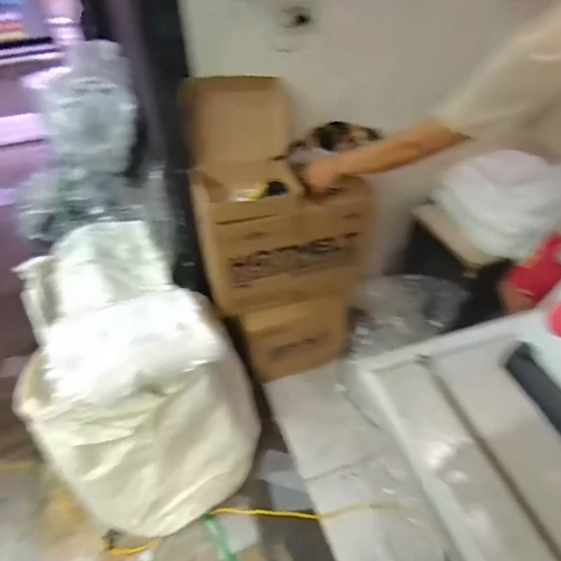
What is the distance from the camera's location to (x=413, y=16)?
1.119 meters

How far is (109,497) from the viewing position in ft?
4.241

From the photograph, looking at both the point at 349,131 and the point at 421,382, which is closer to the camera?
the point at 421,382

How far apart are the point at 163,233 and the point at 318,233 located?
0.673 meters

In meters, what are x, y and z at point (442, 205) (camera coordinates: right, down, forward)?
(0.651, -0.303, 1.757)

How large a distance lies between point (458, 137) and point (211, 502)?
4.186 ft

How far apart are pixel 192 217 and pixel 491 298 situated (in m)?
1.084

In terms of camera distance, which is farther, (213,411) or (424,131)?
(213,411)

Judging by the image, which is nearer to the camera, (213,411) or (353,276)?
(213,411)

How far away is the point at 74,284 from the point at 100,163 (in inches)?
33.85

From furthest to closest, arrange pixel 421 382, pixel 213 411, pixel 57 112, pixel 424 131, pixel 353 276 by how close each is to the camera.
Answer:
pixel 57 112 → pixel 353 276 → pixel 213 411 → pixel 424 131 → pixel 421 382

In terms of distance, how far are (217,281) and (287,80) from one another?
0.685 metres

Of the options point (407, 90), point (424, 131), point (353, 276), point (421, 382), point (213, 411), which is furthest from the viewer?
point (353, 276)

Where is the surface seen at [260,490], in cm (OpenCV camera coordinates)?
(-6.5, 69.4, 144.0)

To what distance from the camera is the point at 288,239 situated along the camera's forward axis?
139.1 cm

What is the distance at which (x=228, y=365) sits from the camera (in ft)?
4.539

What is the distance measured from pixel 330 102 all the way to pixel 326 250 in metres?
0.458

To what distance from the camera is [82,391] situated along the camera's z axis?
119.8cm

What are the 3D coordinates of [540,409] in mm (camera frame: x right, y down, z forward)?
(268, 133, 450)

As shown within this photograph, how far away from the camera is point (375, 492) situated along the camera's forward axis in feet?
4.313

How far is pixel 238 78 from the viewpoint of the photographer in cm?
129.3

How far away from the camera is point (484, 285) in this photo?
1560 mm

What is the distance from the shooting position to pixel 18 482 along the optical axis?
1572 millimetres
